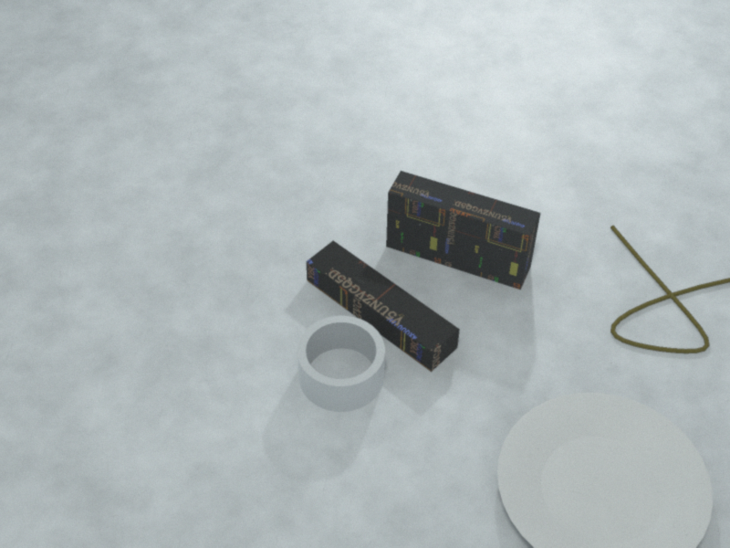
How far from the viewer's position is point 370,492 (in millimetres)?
1144

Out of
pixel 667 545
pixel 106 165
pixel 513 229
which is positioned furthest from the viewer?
pixel 106 165

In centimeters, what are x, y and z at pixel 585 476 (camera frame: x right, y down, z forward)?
(22.7, 20.8, 115.4)

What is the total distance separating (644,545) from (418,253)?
43.7 cm

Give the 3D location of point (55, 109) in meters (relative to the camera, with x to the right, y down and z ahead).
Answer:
(-0.422, -0.224, 1.523)

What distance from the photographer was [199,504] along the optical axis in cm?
113.3

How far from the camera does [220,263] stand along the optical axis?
4.410 feet

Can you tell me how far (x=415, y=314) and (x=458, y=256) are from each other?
112 millimetres

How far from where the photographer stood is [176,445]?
3.866 feet

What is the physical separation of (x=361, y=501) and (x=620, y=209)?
527 mm

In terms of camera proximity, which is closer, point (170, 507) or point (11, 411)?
point (170, 507)

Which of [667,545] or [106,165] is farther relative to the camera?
[106,165]

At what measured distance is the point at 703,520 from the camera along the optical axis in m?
1.107

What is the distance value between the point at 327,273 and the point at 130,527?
14.18 inches

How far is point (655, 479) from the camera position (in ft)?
3.779

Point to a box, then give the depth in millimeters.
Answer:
(461, 229), 1287 millimeters

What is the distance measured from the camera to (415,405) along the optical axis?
121.4 cm

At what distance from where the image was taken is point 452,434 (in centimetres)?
119.0
